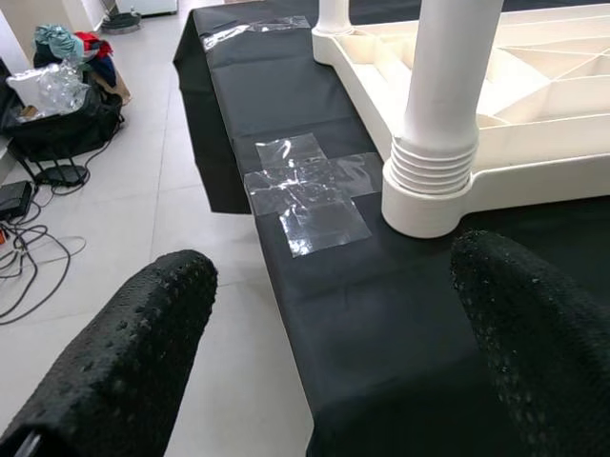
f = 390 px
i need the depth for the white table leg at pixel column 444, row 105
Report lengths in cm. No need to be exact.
21 cm
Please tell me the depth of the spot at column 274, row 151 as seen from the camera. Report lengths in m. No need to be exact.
0.35 m
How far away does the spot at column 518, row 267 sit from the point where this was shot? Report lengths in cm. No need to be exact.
8 cm
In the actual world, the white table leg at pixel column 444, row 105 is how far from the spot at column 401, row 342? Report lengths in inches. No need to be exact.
5 in
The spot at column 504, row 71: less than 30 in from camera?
Yes
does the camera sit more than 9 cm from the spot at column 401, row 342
Yes
